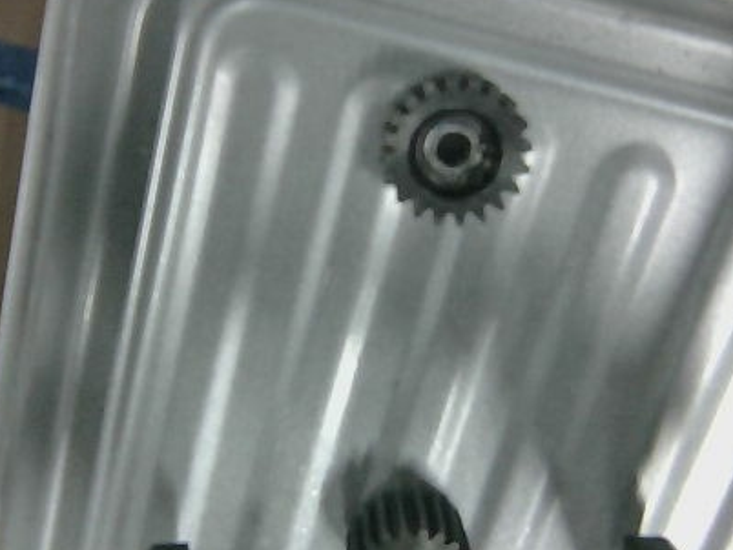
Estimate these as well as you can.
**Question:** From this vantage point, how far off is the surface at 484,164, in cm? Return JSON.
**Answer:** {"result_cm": 12.0}

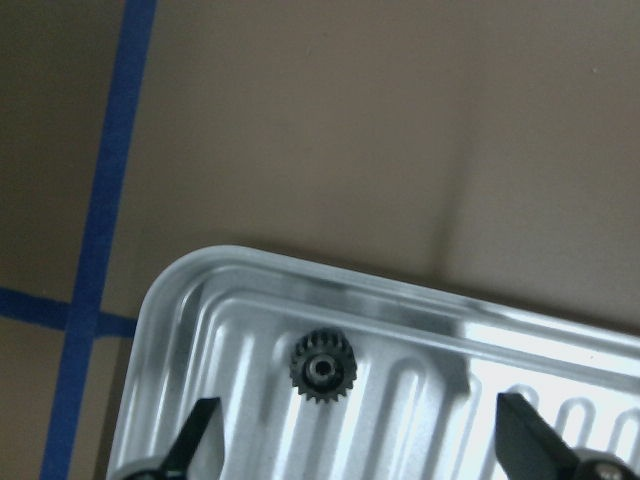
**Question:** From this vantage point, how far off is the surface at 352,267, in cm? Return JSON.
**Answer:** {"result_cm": 15.6}

